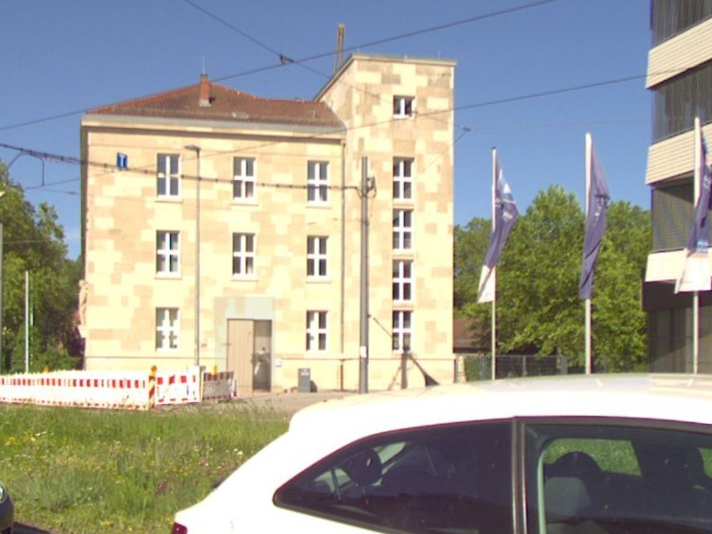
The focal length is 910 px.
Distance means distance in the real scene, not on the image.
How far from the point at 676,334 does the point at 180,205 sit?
876 inches

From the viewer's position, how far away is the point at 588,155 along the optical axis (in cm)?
2442

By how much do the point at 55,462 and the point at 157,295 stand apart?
31.3m

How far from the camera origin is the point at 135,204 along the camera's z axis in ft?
136

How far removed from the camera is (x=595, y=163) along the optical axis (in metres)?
24.3

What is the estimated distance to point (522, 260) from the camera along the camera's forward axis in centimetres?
6730

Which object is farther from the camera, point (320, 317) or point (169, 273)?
point (320, 317)

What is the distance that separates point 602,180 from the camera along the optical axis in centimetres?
2414

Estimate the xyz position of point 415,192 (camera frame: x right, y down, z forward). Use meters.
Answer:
(2.64, -3.35, 43.99)

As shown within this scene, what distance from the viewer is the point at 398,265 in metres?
43.6

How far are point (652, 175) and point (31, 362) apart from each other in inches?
1270

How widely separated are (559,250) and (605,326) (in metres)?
6.83

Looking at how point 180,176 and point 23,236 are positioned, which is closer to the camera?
point 180,176

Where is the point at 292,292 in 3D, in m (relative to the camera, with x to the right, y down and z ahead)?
(-3.11, 1.18, 43.22)

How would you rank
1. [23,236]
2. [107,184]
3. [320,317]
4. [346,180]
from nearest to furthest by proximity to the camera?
[107,184] → [346,180] → [320,317] → [23,236]

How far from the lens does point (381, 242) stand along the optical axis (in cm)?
4318

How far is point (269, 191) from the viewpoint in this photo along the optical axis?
43.2m

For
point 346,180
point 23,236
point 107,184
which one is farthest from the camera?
point 23,236

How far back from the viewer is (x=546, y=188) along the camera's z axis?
73.0 m

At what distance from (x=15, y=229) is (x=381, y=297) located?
3659cm

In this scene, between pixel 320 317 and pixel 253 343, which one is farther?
pixel 320 317

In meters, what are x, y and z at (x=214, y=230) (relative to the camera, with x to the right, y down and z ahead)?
(-6.73, -1.67, 42.39)

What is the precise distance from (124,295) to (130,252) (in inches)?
76.3
